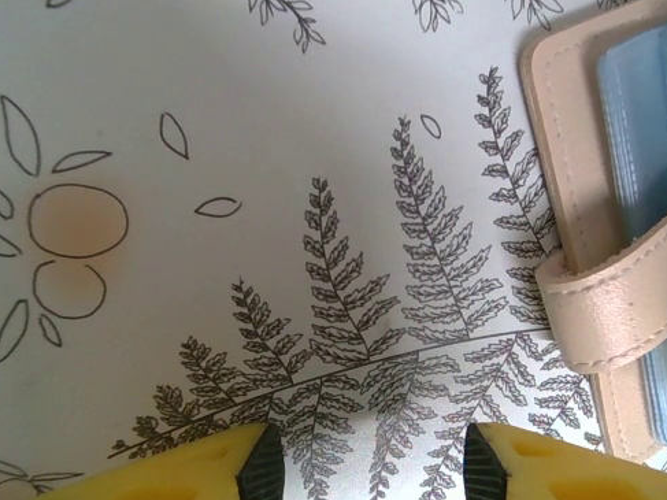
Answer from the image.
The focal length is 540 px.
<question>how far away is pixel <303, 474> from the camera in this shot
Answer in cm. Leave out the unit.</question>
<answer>9.9</answer>
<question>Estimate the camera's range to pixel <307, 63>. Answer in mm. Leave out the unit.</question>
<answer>84</answer>
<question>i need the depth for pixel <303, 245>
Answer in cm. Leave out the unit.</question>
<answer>9.0</answer>
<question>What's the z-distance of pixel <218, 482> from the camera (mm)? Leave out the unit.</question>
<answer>69</answer>
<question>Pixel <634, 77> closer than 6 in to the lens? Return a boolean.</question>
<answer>True</answer>
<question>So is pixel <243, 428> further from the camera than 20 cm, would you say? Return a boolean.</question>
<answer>False</answer>
